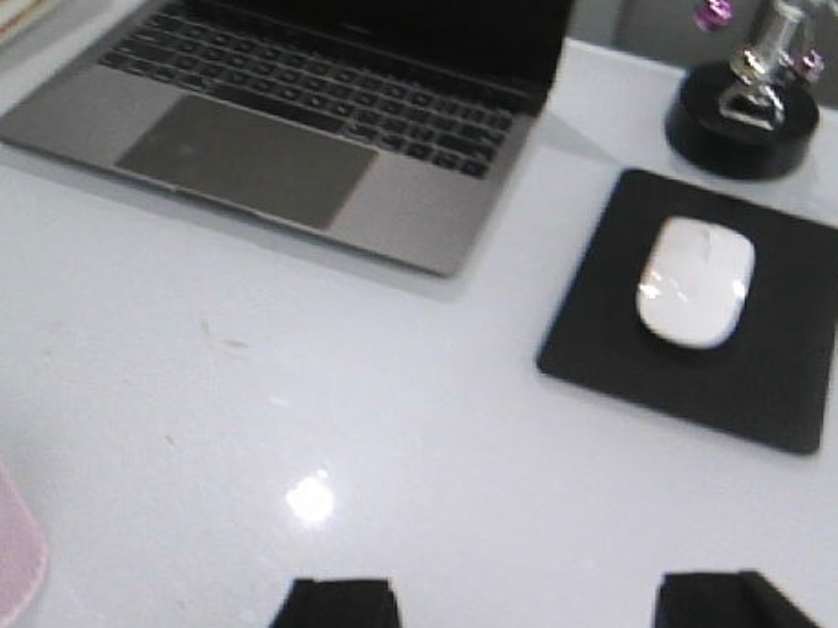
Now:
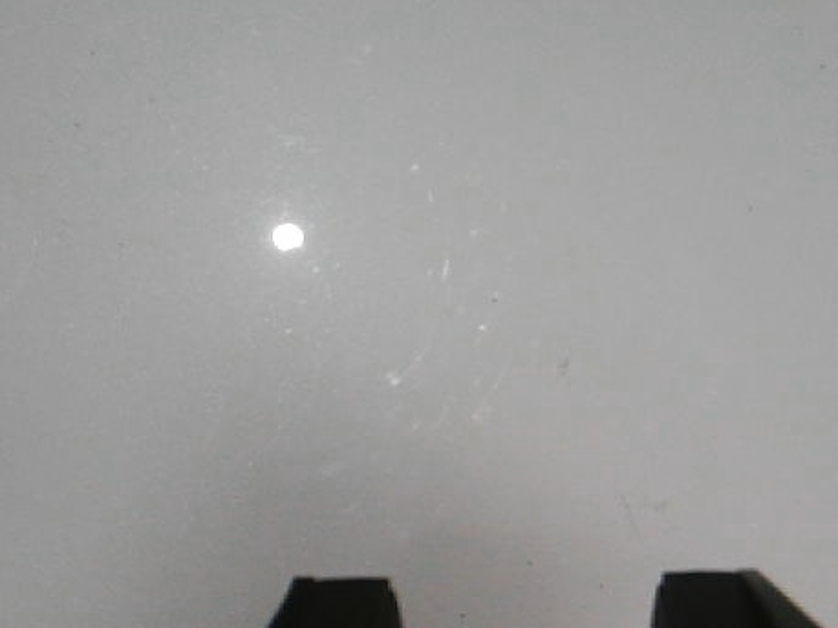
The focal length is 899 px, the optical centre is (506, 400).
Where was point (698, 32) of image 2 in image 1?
hidden
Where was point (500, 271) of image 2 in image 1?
out of view
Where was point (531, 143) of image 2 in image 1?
out of view
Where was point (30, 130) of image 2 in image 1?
[141, 607]
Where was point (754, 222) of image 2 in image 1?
out of view
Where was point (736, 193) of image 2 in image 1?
out of view
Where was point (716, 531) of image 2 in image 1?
out of view
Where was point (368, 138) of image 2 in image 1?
out of view
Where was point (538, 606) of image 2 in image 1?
out of view
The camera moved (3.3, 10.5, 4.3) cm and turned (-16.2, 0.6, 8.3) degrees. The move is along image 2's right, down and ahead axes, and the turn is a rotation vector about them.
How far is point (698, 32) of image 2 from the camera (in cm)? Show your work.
In image 1: hidden, so can't triangulate
Depth ≈ 40.2 cm
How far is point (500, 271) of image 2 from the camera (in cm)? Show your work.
In image 1: out of view, so can't triangulate
Depth ≈ 34.9 cm
